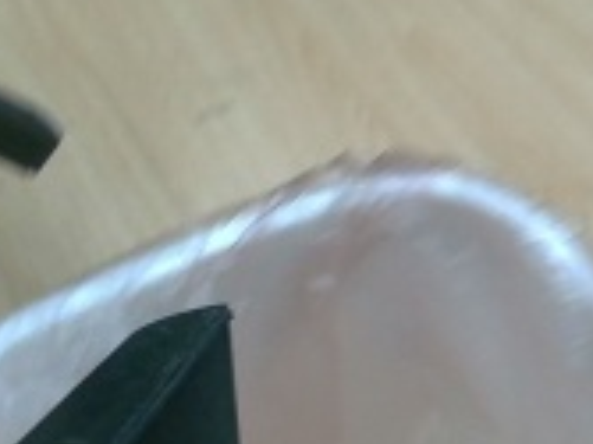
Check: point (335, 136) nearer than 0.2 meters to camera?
No.
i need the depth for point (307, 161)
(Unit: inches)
14.6 inches.
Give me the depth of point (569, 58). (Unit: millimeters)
The camera is 410 millimeters from point (569, 58).
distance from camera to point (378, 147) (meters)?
About 0.375 meters from the camera.
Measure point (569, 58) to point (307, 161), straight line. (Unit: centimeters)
Around 16.0 centimeters, point to point.
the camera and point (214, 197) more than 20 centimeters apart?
Yes.
